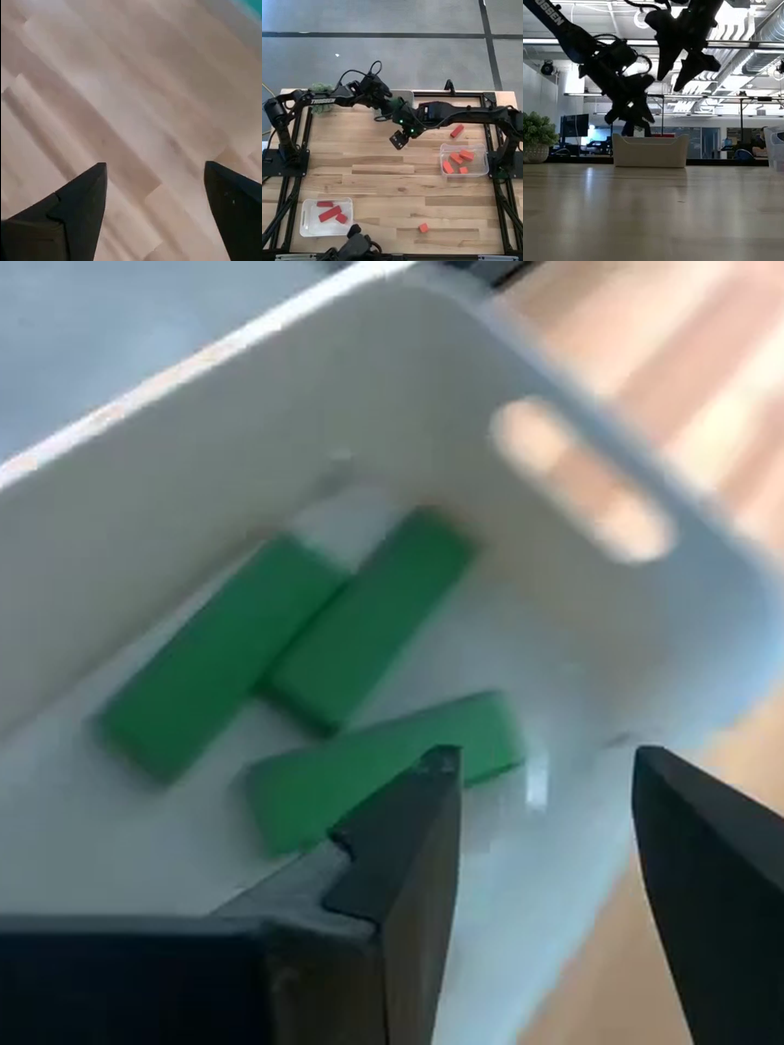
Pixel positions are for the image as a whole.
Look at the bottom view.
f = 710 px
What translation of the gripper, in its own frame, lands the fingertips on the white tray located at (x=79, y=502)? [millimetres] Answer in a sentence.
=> Getting the fingertips onto the white tray located at (x=79, y=502) requires moving 93 mm to the left, 37 mm up and 45 mm forward.
